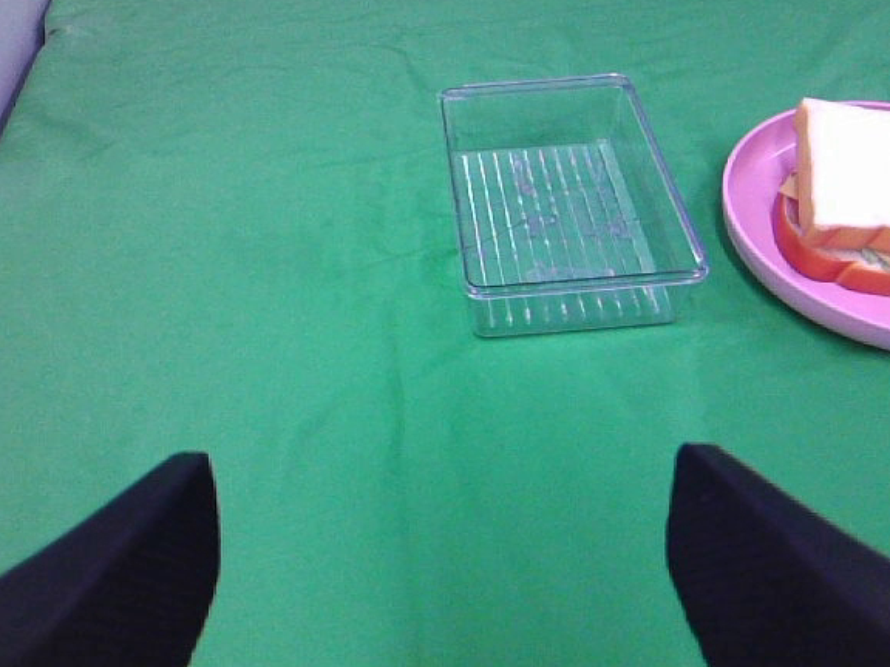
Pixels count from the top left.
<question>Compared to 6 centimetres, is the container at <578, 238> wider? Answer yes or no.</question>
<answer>Yes.</answer>
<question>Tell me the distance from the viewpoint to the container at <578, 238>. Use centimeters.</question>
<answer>~49.8 centimetres.</answer>
